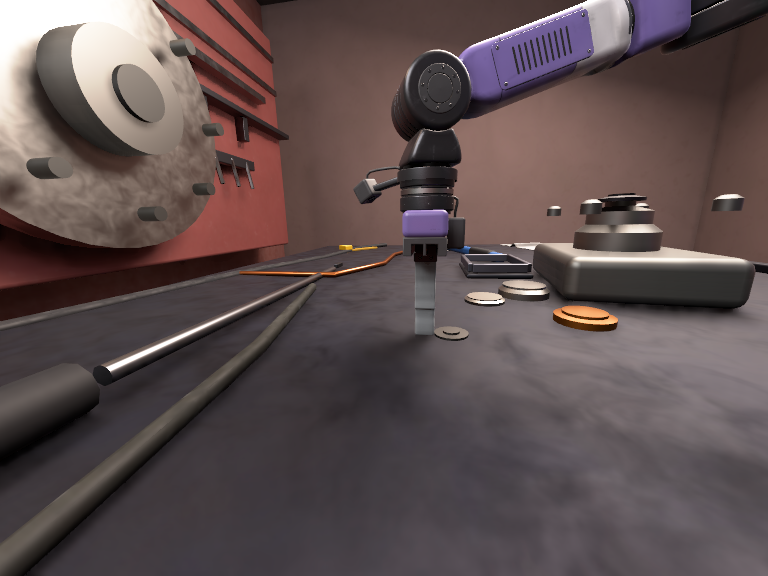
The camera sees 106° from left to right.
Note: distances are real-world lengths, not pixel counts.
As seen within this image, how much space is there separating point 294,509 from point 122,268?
1.477 meters

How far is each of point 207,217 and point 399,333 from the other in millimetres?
1675

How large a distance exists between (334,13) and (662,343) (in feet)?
11.605

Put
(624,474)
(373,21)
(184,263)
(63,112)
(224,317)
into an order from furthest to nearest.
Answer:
(373,21) > (184,263) > (63,112) > (224,317) > (624,474)

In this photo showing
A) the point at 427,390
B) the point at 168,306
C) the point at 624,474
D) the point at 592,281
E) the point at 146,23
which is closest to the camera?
the point at 624,474

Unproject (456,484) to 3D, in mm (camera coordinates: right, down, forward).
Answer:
(41, 111, 165)

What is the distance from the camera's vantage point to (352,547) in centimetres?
13.4

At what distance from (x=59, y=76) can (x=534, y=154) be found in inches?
117.33

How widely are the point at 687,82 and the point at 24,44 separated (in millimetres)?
3892

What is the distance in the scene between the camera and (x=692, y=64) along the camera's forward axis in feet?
7.655

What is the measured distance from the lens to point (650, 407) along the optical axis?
228mm

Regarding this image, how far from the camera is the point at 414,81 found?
28.7cm

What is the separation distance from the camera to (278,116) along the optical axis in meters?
2.939

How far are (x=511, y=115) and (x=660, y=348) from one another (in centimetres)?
291.2

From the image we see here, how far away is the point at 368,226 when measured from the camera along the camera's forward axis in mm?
3038

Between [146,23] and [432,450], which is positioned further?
[146,23]

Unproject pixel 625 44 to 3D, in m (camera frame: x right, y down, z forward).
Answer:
(0.264, -0.266, 0.320)

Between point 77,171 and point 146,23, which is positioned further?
point 146,23

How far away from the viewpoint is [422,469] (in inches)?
6.92

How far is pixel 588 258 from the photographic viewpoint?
49.4cm

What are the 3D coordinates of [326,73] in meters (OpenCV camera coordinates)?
(-0.546, -2.037, 2.780)

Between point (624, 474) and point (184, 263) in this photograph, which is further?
point (184, 263)

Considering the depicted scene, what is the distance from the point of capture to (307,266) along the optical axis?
101.0cm
